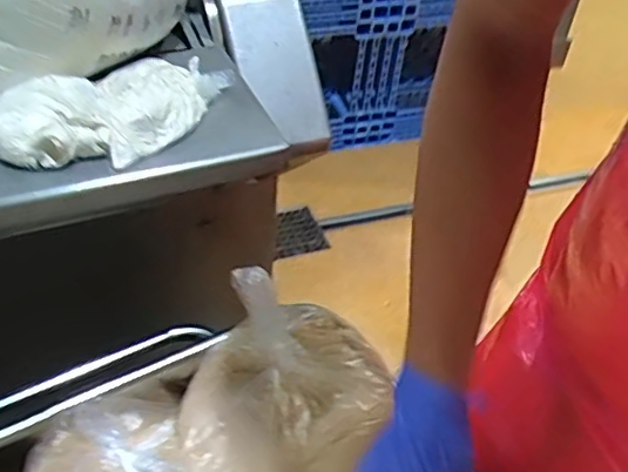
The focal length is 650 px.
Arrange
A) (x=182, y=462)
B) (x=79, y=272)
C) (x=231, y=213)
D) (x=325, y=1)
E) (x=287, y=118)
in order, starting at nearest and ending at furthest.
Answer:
(x=182, y=462), (x=287, y=118), (x=79, y=272), (x=231, y=213), (x=325, y=1)

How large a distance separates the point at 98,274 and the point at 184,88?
42.2 centimetres

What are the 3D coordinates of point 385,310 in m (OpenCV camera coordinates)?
(0.188, 0.196, 1.745)

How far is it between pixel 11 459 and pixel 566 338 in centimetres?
52.2

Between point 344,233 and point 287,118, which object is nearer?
point 287,118

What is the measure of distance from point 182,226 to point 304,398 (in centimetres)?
43.6

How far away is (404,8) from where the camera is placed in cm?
212.8

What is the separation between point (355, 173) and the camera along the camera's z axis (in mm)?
2210

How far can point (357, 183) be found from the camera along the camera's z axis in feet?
7.212

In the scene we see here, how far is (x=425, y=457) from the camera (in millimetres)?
452

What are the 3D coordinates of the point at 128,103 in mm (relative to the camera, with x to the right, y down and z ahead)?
(-165, -118, 573)

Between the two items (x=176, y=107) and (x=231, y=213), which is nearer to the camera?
(x=176, y=107)

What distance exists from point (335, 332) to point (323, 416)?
0.408 ft

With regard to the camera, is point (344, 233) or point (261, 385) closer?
point (261, 385)

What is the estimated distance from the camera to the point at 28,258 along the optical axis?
0.812 metres

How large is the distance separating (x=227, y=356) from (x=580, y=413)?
1.210 ft

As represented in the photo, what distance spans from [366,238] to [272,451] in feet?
4.743

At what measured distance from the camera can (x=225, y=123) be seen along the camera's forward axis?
62.4 centimetres

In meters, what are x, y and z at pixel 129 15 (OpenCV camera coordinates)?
(-0.175, -0.210, 0.611)

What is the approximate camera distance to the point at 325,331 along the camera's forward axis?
74.0cm

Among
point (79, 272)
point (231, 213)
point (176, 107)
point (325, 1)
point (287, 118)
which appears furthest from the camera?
point (325, 1)

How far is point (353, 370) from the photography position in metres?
0.678

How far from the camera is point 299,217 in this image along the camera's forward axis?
209.3 cm
